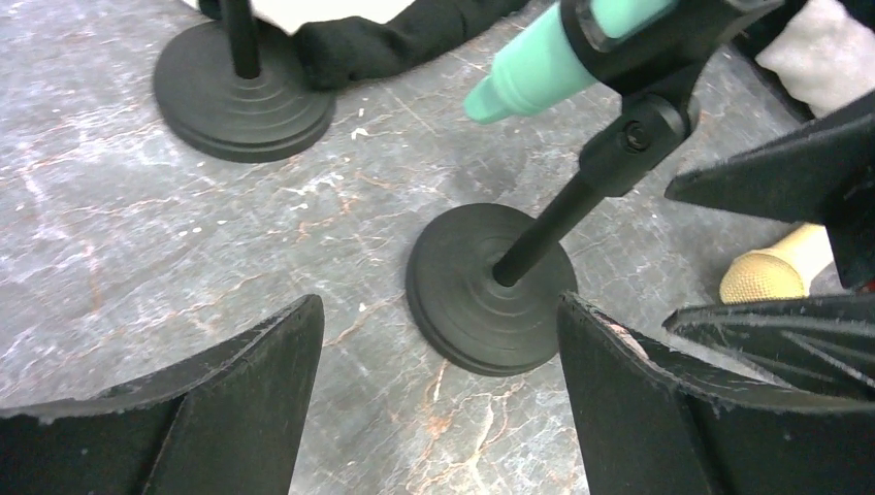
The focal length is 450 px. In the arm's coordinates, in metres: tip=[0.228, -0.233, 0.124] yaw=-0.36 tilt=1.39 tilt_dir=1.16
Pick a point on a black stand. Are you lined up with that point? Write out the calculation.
Black stand: at (241, 107)
Going straight down, the gripper lands at: (386, 377)
Gap right in the image ≈ -0.103 m
Gap up in the image ≈ 0.151 m
Image right, in the arm's axes = (cos(yaw), sin(yaw)) = (cos(-0.36), sin(-0.36)) = (0.936, -0.352)
Image up, in the arm's axes = (-sin(yaw), cos(yaw)) = (0.352, 0.936)
Move = gap right × image right + gap up × image up = -0.103 × (0.936, -0.352) + 0.151 × (0.352, 0.936) = (-0.043, 0.178) m
Goal = tip + move = (0.228, -0.233) + (-0.043, 0.178) = (0.185, -0.055) m
Length of the move = √((-0.043)² + 0.178²) = 0.183 m
Lined up (within 0.02 m)? 0.183 ≥ 0.02, so no
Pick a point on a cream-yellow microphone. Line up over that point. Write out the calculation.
Cream-yellow microphone: at (773, 272)
Going straight down, the gripper lands at: (386, 377)
Gap right in the image ≈ 0.252 m
Gap up in the image ≈ 0.074 m
Image right, in the arm's axes = (cos(yaw), sin(yaw)) = (cos(-0.36), sin(-0.36)) = (0.936, -0.352)
Image up, in the arm's axes = (-sin(yaw), cos(yaw)) = (0.352, 0.936)
Move = gap right × image right + gap up × image up = 0.252 × (0.936, -0.352) + 0.074 × (0.352, 0.936) = (0.262, -0.019) m
Goal = tip + move = (0.228, -0.233) + (0.262, -0.019) = (0.490, -0.252) m
Length of the move = √(0.262² + (-0.019)²) = 0.263 m
Lined up already (within 0.02 m)? 0.263 ≥ 0.02, so no
